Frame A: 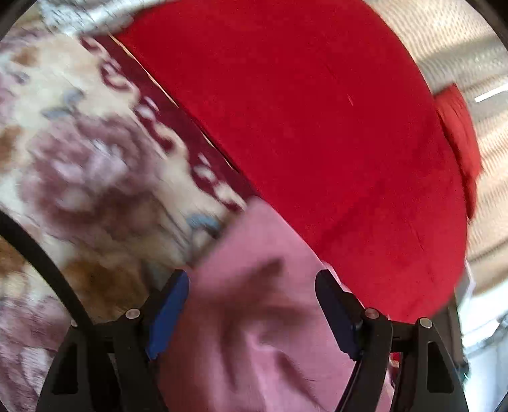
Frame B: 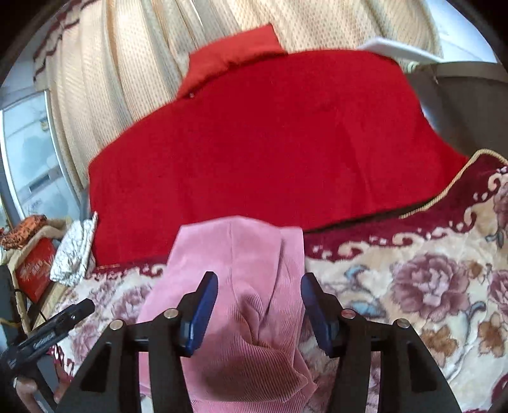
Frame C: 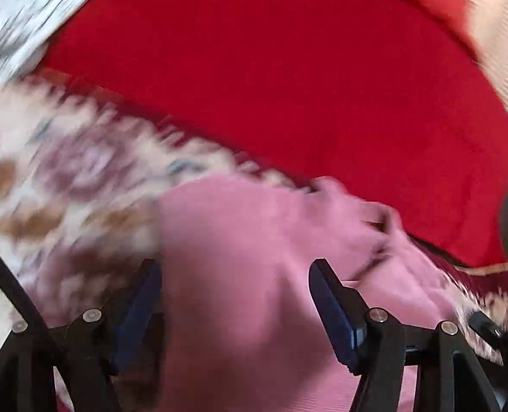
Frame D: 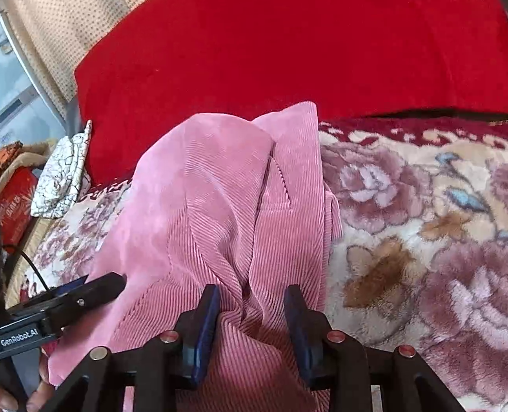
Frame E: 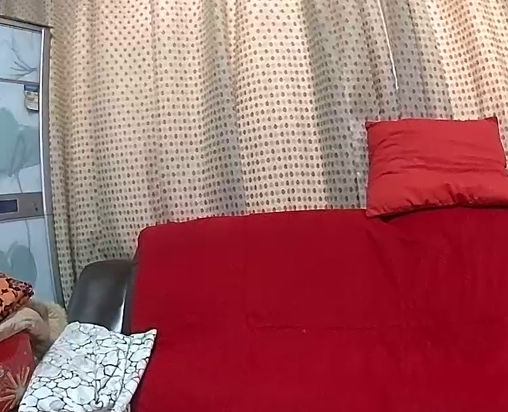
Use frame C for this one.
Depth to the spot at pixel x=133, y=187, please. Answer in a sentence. In camera coordinates, the spot at pixel x=133, y=187 has a depth of 0.239 metres.
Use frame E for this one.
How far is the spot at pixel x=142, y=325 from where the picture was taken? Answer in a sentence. The camera sees the spot at pixel x=142, y=325 at a depth of 0.994 metres.
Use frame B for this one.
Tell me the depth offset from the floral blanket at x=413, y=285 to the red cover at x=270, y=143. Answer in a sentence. With the floral blanket at x=413, y=285 set to zero depth, the red cover at x=270, y=143 sits at 0.253 metres.
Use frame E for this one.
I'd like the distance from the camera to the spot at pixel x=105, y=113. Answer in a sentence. The camera sees the spot at pixel x=105, y=113 at a depth of 1.341 metres.
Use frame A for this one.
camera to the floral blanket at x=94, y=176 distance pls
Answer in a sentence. The camera is separated from the floral blanket at x=94, y=176 by 0.122 metres.
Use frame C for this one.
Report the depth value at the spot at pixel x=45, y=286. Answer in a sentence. The range from the camera to the spot at pixel x=45, y=286 is 0.136 metres.
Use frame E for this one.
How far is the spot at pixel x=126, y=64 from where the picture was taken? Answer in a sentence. From the lens, the spot at pixel x=126, y=64 is about 1.318 metres away.
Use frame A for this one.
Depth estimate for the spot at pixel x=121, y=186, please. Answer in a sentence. Measured from the camera, the spot at pixel x=121, y=186 is 0.138 metres away.
